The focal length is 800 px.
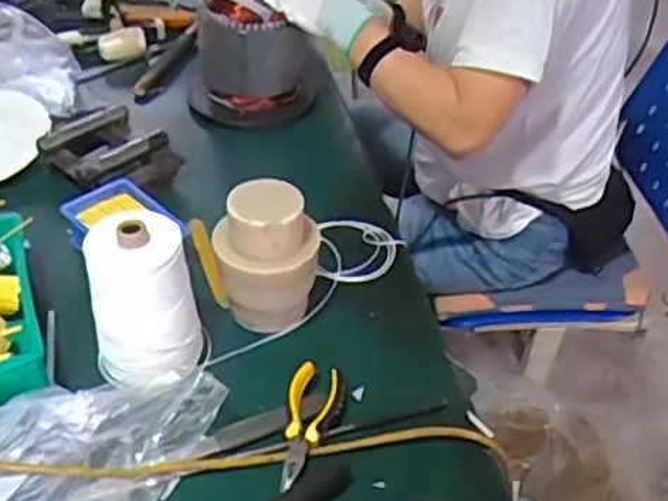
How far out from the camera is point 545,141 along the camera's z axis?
126.5 centimetres

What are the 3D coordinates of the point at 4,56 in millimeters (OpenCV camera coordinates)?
(-524, -308, 1270)

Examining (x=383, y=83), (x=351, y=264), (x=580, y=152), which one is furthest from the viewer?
(x=580, y=152)

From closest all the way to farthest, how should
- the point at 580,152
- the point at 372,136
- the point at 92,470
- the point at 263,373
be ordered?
the point at 92,470, the point at 263,373, the point at 580,152, the point at 372,136

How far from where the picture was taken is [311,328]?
0.874 m

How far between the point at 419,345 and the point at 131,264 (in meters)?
0.327

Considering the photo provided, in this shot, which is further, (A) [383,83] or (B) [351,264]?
(A) [383,83]

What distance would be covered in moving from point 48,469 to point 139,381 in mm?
147

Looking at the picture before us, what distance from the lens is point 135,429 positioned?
0.737 m

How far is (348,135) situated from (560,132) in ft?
1.093

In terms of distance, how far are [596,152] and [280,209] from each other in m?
0.732

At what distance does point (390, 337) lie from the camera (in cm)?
88.5

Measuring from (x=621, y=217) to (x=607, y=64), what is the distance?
31.2 cm

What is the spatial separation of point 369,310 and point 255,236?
19.2 centimetres

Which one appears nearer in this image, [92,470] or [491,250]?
[92,470]

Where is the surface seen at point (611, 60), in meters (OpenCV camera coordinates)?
(0.427, -0.291, 1.281)

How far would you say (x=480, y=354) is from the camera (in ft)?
6.634

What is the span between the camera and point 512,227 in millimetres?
1383

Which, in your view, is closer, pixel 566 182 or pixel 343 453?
pixel 343 453

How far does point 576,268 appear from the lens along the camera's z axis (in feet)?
4.701

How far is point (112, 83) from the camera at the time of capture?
4.641 feet

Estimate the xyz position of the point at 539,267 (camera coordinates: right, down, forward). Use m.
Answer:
(0.359, 0.031, 1.416)

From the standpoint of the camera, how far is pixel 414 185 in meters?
1.573
